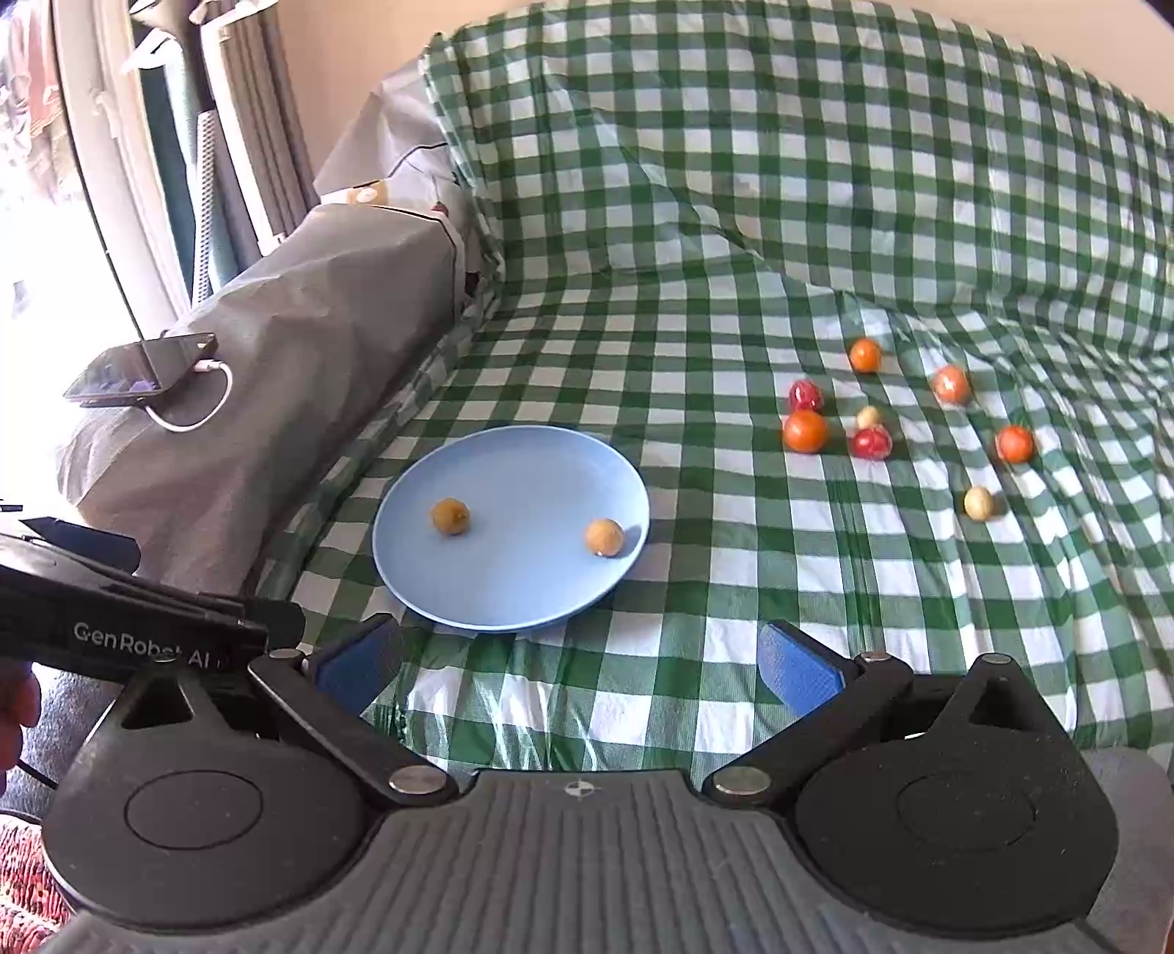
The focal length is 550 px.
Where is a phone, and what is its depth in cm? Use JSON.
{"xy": [140, 369], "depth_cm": 31.7}
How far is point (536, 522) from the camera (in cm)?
40.6
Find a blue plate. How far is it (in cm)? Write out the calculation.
Pixel: (514, 588)
Opposite edges: (374, 561), (647, 500)
Size in pixels = √((647 − 374)² + (561 − 500)²) = 280 px
Physical size ≈ 19.8 cm
Distance = focal length × physical size ÷ size in pixels = 550 × 19.8 ÷ 280 = 38.9 cm
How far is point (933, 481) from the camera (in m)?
0.400
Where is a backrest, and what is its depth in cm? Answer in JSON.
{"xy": [808, 147], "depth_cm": 53.7}
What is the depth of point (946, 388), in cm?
46.1
